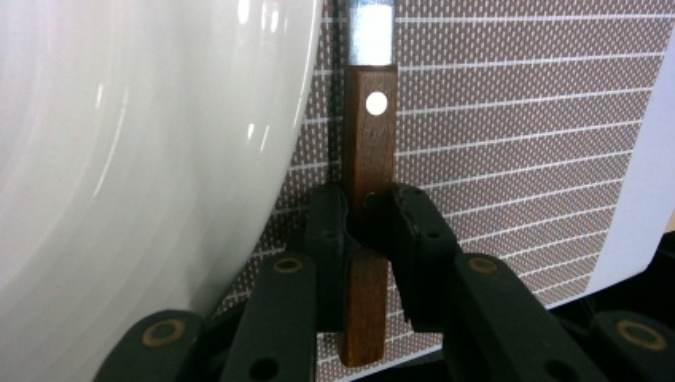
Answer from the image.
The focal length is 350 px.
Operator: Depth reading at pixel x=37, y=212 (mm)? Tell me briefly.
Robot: Looks like 68 millimeters.
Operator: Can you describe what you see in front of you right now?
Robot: My two dark gripper fingers are closed around a brown wooden handle with a metal part extending from its top end. A large, glossy white rounded dish fills the left side. Beneath them is a brownish woven-patterned mat with pale stripes and a plain light border on the right.
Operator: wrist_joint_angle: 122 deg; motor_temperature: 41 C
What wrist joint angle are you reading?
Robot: My wrist joint angle reads 122 degrees.
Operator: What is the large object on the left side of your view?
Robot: It is a glossy white rounded dish, like a plate or bowl.
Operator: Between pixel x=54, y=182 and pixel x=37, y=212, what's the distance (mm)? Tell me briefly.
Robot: About 7 millimeters apart.
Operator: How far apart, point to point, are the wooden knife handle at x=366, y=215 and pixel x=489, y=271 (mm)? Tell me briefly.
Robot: 31 millimeters
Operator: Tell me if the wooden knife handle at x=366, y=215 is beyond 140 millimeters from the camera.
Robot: No.
